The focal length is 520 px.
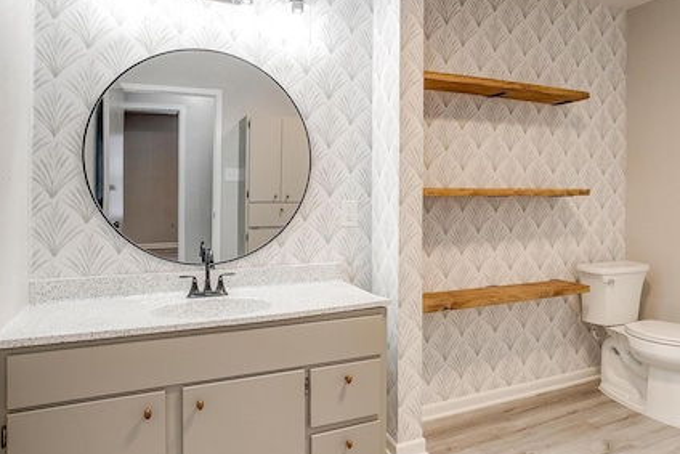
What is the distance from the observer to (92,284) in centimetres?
223

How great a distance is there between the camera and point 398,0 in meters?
2.35

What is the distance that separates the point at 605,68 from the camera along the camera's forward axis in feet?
10.7

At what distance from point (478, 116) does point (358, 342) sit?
61.0 inches

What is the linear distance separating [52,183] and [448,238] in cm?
189

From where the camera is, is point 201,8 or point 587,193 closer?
point 201,8

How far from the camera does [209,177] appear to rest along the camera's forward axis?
7.90 feet

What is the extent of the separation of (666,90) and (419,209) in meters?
1.98

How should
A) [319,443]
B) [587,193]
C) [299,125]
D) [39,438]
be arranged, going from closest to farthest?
[39,438], [319,443], [299,125], [587,193]

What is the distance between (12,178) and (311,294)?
1159 mm

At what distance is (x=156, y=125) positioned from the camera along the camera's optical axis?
2.32 metres

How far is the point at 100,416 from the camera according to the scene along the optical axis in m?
1.79

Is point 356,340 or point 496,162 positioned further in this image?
point 496,162

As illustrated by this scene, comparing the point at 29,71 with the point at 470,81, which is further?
the point at 470,81

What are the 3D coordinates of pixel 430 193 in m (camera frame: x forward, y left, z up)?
(2.52, -0.45, 0.17)

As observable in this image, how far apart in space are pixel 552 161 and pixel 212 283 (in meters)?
2.16

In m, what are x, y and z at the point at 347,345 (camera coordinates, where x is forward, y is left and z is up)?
(2.09, -0.04, -0.47)

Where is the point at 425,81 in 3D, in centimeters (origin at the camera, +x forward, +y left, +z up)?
(253, -43, 73)

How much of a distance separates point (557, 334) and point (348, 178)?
1.77 meters

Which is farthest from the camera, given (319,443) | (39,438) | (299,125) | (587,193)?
(587,193)

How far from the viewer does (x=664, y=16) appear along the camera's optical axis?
10.1ft

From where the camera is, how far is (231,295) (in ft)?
7.61

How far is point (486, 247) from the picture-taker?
3.00m
